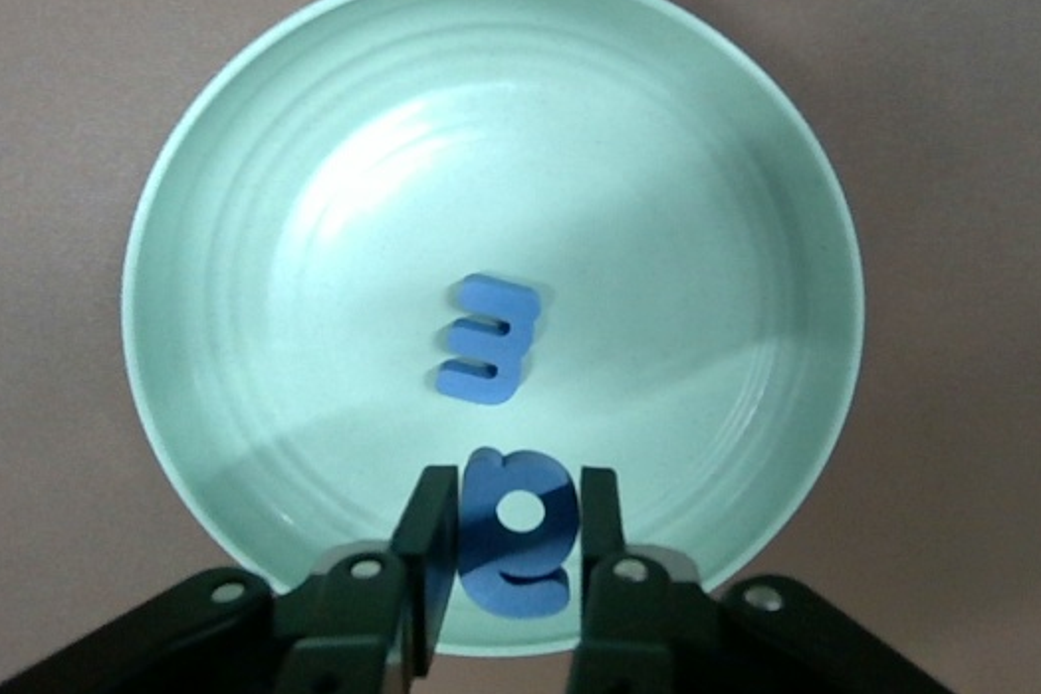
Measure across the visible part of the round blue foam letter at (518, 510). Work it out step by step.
Physical size ≈ 3.2 cm
Edges: (515, 617), (521, 451)
Apparent size = √((521 - 515)² + (617 - 451)²) = 166 px
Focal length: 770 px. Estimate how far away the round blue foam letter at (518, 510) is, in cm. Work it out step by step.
Distance from the camera = focal length · physical size / apparent size = 770 · 3.2 / 166 = 14.8 cm
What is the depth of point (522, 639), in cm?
23.4
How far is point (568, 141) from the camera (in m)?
0.216
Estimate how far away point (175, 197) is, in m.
0.199
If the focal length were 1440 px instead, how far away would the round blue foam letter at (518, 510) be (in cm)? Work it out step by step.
Distance from the camera = focal length · physical size / apparent size = 1440 · 3.2 / 166 = 27.8 cm
